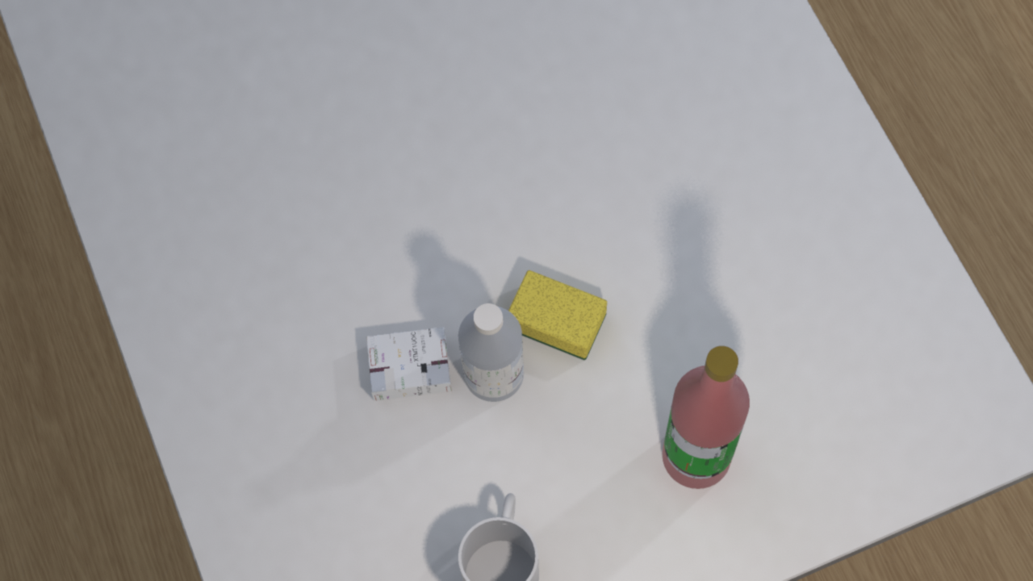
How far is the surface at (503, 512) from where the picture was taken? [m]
1.69

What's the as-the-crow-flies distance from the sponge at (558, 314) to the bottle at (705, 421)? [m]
0.28

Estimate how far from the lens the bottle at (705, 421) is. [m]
1.59

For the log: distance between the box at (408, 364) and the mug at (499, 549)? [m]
0.23

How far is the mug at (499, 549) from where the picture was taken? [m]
1.75

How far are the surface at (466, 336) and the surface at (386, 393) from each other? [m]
0.15

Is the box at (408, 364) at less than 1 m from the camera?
No.

